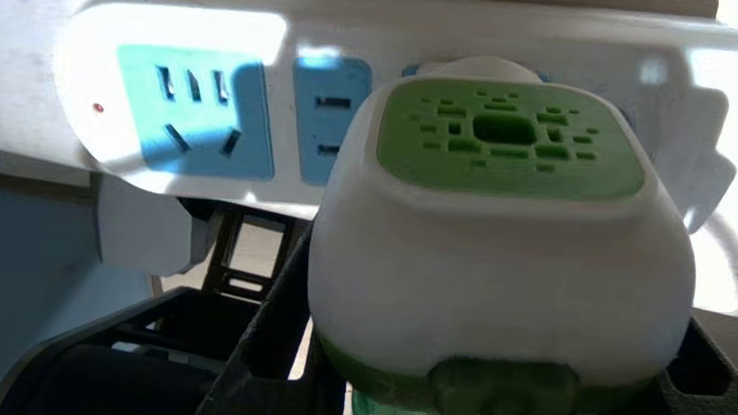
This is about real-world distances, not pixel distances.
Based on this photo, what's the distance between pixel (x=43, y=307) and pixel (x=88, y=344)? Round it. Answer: 72 centimetres
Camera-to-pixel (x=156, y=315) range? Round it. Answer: 67 centimetres
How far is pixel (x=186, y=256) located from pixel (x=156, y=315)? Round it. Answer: 38 centimetres
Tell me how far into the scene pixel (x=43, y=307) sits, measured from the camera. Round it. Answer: 109 centimetres
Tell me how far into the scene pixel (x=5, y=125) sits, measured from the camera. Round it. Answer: 21 centimetres
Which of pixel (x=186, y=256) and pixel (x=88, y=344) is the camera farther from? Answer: pixel (x=186, y=256)
